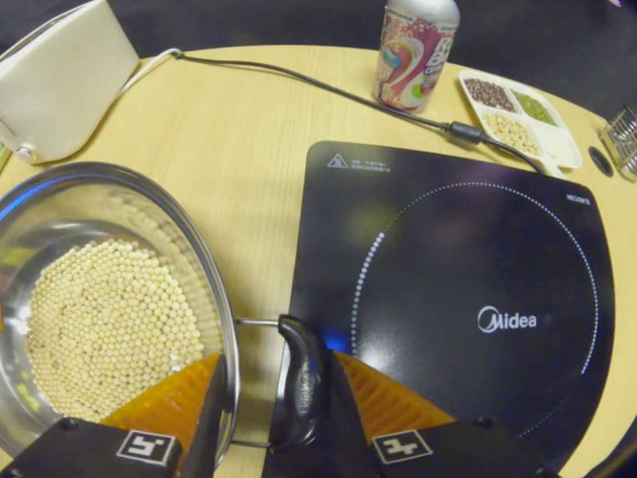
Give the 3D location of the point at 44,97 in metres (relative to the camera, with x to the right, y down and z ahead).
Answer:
(-0.254, -0.160, 0.174)

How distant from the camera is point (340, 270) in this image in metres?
0.181

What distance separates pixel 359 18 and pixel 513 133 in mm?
293

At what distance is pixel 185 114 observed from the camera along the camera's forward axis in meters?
0.293

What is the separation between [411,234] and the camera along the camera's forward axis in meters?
0.190

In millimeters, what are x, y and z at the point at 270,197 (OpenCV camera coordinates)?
(-39, -39, 250)

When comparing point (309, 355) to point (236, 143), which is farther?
point (236, 143)

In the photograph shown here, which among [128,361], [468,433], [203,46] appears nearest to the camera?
[468,433]

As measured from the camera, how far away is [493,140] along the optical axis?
26.5 centimetres

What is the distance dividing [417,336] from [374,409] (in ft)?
0.258

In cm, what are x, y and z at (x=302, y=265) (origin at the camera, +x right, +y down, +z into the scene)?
(-0.9, 1.8, 18.2)

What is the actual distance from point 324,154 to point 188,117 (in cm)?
18.0

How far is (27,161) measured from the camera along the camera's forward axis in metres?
0.237

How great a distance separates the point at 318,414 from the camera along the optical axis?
0.116 meters

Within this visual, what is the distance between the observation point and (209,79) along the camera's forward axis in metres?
0.323

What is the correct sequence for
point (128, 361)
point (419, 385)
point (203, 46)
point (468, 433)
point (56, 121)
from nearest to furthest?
point (468, 433), point (419, 385), point (128, 361), point (56, 121), point (203, 46)

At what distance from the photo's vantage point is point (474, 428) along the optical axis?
0.069m

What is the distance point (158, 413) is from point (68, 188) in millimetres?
179

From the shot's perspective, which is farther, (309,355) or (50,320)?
(50,320)

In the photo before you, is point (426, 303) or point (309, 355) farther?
point (426, 303)

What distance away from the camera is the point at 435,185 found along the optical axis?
205 mm

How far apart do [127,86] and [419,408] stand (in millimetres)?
474

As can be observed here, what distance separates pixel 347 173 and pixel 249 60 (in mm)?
277
